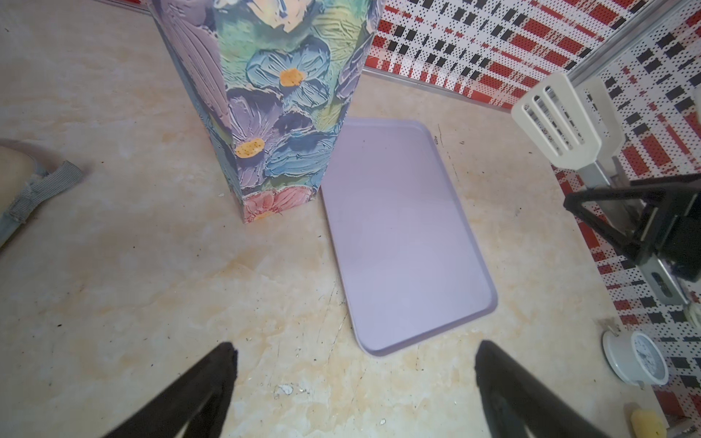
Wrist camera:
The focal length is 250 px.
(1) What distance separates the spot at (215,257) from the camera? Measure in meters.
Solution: approx. 0.313 meters
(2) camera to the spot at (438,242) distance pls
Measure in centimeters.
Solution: approx. 43.5 centimeters
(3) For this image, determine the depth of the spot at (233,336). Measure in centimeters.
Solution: approx. 28.8 centimeters
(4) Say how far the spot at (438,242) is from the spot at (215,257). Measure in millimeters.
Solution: approx. 346 millimeters
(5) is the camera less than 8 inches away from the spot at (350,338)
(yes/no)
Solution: no
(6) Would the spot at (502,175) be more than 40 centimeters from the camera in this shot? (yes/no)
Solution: yes
